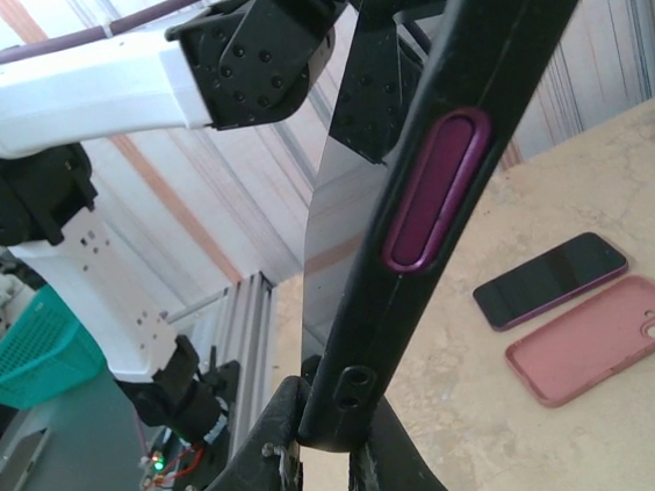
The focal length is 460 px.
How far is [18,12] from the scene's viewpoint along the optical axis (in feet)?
2.00

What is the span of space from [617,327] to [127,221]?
72.5cm

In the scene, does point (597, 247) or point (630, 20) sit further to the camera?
point (630, 20)

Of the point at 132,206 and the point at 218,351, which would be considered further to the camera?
the point at 132,206

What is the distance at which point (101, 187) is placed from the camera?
0.75 m

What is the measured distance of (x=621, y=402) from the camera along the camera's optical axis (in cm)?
36.4

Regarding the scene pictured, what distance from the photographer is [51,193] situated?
353 mm

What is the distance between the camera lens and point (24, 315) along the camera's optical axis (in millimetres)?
1026

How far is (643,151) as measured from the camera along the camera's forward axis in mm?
569

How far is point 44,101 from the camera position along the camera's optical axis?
0.28 meters

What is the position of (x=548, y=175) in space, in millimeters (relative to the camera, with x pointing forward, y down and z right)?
(630, -96, 305)

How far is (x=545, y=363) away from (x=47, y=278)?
0.46m

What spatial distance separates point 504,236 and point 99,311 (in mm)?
475

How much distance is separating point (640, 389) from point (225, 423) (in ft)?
1.46

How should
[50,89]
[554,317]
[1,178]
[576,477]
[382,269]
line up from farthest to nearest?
[554,317] > [576,477] > [1,178] > [50,89] > [382,269]

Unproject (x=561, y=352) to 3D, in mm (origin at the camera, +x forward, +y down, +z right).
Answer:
(420, 98, 215)

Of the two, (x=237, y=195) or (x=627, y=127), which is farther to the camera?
(x=237, y=195)

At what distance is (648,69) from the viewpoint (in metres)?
0.68

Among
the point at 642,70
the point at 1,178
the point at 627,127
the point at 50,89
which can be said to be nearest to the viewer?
the point at 50,89

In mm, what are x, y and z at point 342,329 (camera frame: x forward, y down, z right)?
(67, 12, 2)

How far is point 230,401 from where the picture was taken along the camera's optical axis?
1.994 ft

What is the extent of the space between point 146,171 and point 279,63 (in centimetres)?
56.8

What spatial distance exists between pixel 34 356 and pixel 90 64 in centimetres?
95.8
